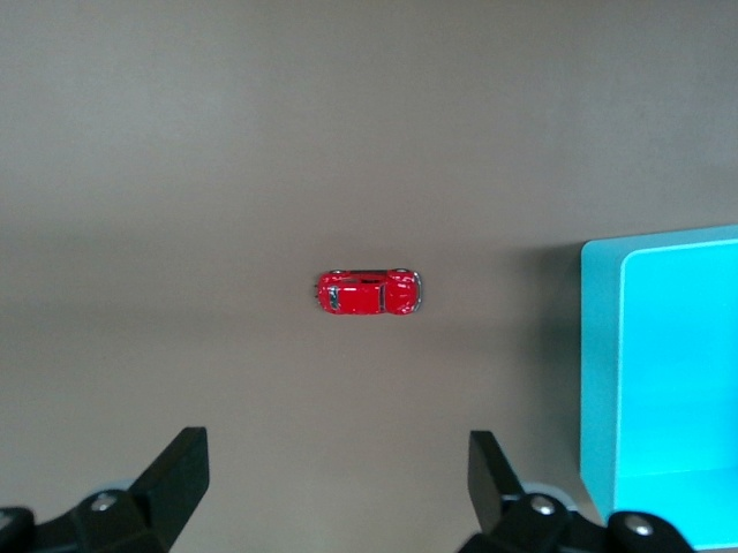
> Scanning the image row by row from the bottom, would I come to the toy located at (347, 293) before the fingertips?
no
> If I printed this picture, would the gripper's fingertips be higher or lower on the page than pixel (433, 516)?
higher
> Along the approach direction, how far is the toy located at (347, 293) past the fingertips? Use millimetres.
approximately 303 mm
